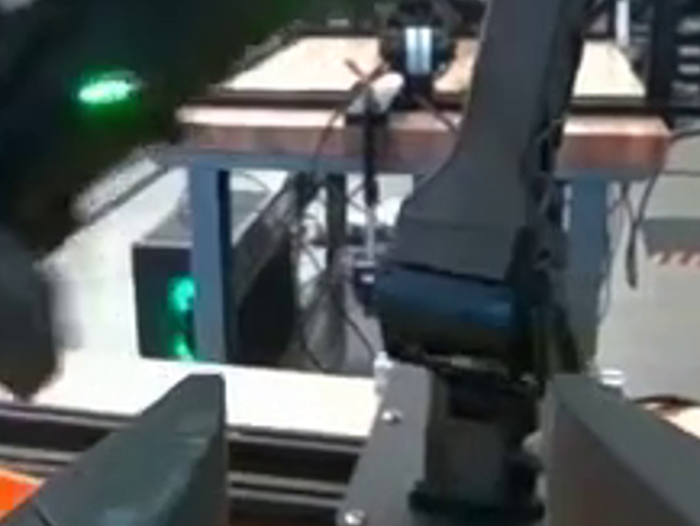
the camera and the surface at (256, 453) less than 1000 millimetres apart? yes
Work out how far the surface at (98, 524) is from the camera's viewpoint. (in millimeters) 70 millimetres
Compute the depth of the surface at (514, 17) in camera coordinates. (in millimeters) 477 millimetres
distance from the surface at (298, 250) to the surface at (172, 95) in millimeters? 2072 millimetres
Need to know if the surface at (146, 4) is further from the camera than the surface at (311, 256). no
